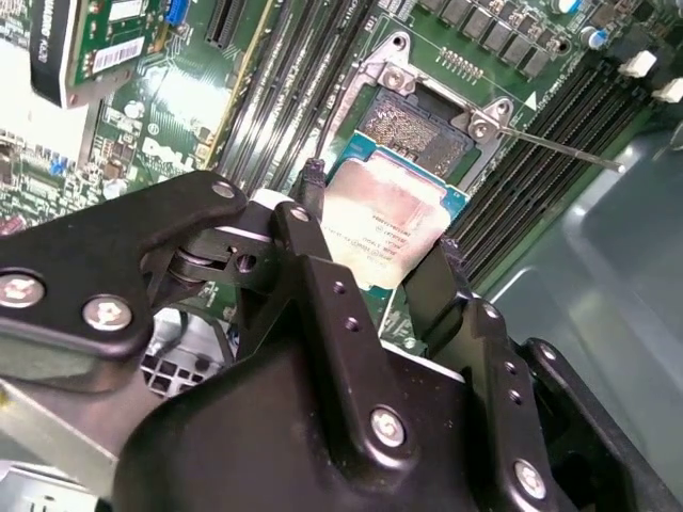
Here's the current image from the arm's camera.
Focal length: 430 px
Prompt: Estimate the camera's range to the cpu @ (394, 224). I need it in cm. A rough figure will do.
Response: About 14 centimetres

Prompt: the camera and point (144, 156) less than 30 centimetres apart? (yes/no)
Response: Yes

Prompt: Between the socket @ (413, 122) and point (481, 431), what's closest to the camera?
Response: Point (481, 431)

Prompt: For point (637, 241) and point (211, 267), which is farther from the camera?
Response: Point (637, 241)

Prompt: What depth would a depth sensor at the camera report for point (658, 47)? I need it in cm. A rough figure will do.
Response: About 17 centimetres

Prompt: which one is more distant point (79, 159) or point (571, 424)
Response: Point (79, 159)

